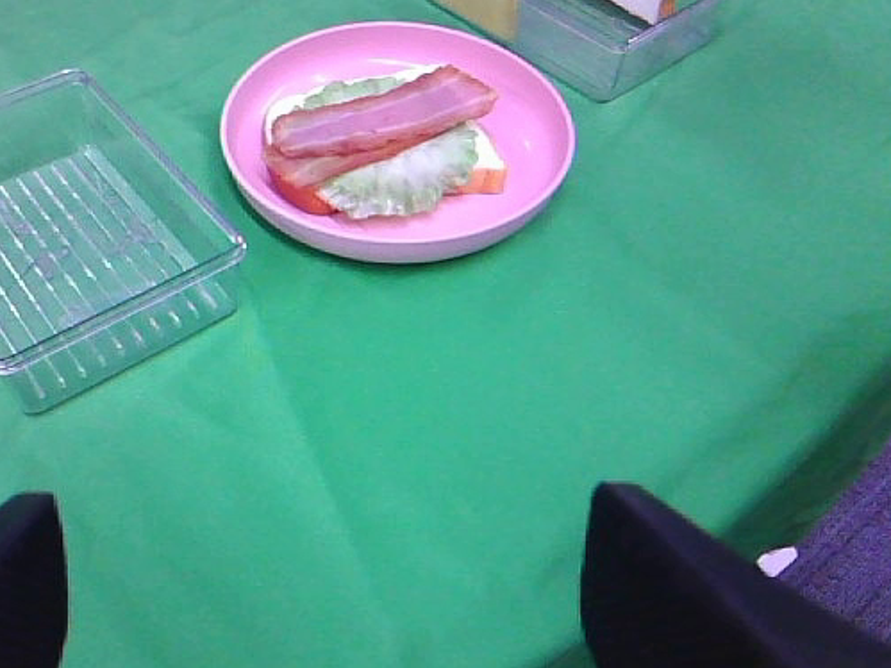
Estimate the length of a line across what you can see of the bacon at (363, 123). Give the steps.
Actual size: about 13.5 cm
Edges: (278, 149), (489, 87)
Size in the image = sqrt((489 - 278)^2 + (149 - 87)^2) = 220 px
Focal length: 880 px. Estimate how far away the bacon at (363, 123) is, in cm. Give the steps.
Distance = focal length * actual size / size in the image = 880 * 13.5 / 220 = 54.0 cm
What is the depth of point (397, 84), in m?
0.556
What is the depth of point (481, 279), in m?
0.486
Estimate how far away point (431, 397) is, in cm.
43.5
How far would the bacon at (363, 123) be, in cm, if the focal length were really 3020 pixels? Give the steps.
Distance = focal length * actual size / size in the image = 3020 * 13.5 / 220 = 185.3 cm
